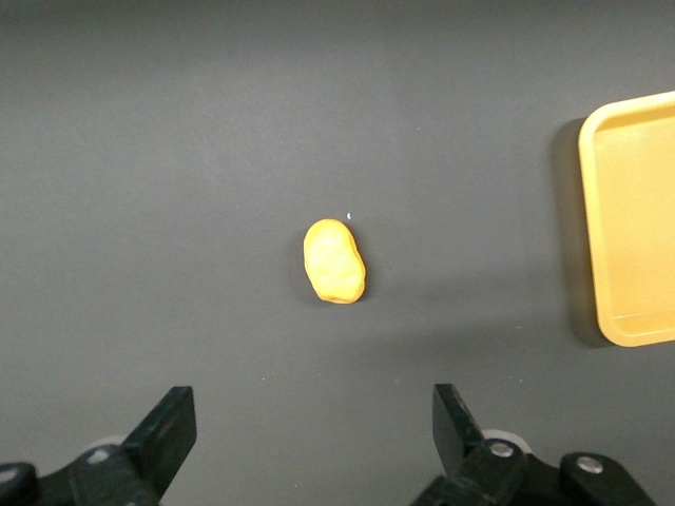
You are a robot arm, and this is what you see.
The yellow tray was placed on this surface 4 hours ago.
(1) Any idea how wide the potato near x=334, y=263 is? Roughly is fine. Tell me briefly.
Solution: About 59 mm across.
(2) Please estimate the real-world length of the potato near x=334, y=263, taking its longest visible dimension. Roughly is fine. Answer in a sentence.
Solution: It's 92 mm long.
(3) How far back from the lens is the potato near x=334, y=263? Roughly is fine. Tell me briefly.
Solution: 416 mm, roughly.
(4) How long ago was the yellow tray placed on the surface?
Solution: 4 hours ago
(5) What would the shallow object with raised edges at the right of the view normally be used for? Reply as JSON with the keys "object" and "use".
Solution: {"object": "tray", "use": "holding or carrying items"}
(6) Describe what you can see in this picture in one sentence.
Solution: A small, smooth yellow lump lies on a plain grey surface between a yellow tray, partly cut off at the right, and two black gripper fingers at the bottom.
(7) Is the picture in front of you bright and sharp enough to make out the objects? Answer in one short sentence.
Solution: Yes, the objects are evenly lit and clear enough to make out.
